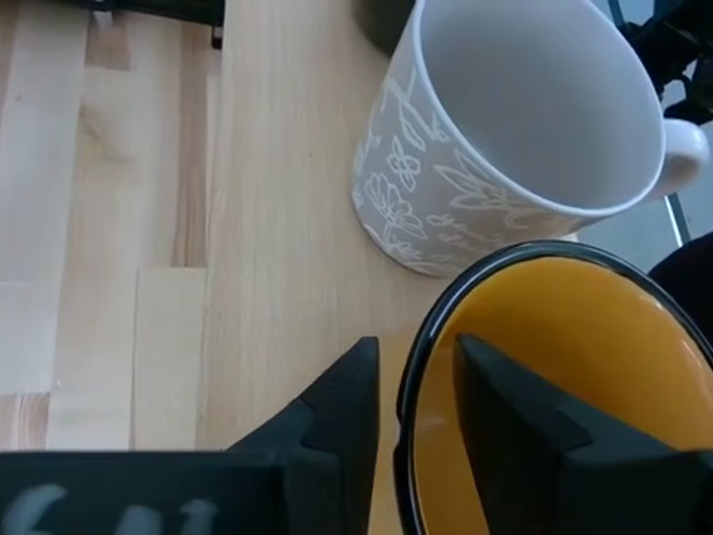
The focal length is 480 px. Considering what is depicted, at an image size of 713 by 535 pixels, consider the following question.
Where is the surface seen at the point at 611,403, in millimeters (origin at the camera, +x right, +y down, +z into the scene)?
(74, 40, 137)

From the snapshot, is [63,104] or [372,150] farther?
[63,104]

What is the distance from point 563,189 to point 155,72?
33.1cm

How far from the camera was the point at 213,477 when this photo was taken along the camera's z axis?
3.6cm

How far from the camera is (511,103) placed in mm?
202

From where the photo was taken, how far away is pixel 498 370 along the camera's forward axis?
0.084 metres

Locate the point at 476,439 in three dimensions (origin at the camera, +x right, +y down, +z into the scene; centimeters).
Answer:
(2.3, 3.2, 8.9)

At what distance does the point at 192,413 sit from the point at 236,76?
0.676 feet

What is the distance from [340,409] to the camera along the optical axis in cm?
7.0

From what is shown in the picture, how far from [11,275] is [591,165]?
33.1 centimetres

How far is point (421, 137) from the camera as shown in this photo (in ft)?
0.484

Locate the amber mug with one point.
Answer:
(574, 388)

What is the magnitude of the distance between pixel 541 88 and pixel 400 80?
0.076 m

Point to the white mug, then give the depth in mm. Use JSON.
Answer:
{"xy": [499, 134], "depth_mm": 211}

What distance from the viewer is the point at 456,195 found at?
0.151 metres

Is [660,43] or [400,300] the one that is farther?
[660,43]

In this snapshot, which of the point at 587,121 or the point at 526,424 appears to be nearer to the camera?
the point at 526,424

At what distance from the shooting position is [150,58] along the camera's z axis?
1.261 feet

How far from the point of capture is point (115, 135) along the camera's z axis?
354 millimetres
